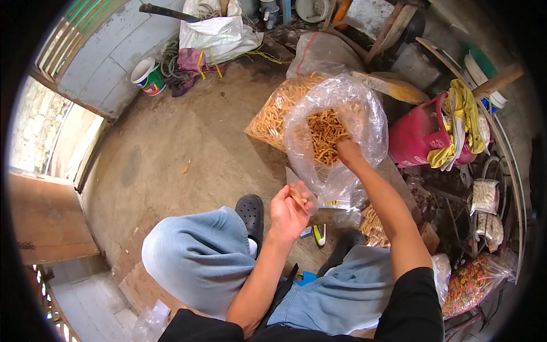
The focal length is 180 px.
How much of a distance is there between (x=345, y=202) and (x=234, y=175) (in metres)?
0.471

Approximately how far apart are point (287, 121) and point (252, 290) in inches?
16.58

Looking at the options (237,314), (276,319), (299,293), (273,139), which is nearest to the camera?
(237,314)

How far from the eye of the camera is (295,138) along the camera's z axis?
53.0 cm

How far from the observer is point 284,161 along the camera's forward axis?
711mm

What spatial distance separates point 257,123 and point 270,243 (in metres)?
0.448

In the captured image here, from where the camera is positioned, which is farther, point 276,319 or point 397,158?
point 397,158

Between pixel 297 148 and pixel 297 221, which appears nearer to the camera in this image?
pixel 297 221

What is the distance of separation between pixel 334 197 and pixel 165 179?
2.445 ft

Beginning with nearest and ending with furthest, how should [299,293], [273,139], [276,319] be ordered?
1. [276,319]
2. [299,293]
3. [273,139]

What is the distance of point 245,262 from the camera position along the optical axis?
0.335m

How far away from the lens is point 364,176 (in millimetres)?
404

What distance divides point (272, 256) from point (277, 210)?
9.6cm

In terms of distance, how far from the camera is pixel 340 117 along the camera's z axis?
1.809ft

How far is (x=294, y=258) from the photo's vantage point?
0.671 meters

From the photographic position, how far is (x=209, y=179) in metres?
0.720

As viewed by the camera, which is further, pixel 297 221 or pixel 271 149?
pixel 271 149

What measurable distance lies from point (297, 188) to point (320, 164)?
0.269 meters

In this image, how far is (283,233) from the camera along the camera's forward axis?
33.0 cm

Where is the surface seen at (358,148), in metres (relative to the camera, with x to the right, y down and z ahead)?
(0.250, -0.089, 0.484)

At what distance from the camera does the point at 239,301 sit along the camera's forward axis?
0.286 meters

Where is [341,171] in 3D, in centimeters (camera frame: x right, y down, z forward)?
(23.9, -2.4, 60.3)

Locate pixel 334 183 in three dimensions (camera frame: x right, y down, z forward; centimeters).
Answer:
(20.2, 1.9, 58.3)
